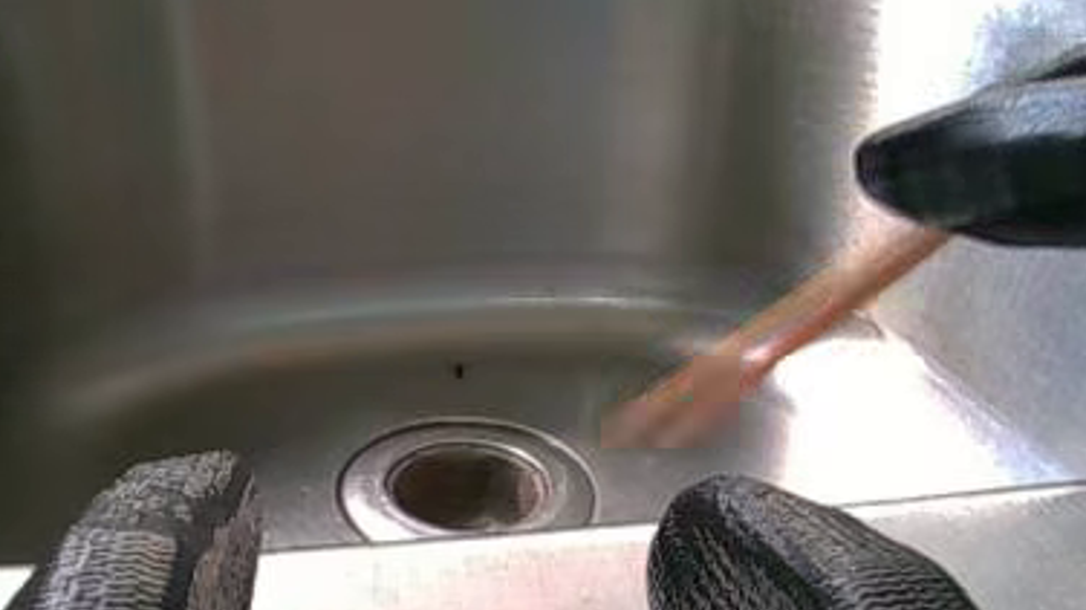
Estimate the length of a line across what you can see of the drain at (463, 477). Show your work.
Real size: about 10.2 cm
Edge pixels: (341, 486), (583, 470)
Size in pixels = sqrt((583 - 341)^2 + (486 - 470)^2) = 243 px
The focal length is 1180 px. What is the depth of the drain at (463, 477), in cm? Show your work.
Depth = focal length * real size / size in pixels = 1180 * 10.2 / 243 = 49.5 cm
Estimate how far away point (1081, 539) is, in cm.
11.9
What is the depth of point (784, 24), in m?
0.50
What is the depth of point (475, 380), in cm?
55.2
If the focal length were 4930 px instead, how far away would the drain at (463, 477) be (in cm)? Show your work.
Depth = focal length * real size / size in pixels = 4930 * 10.2 / 243 = 206.9 cm
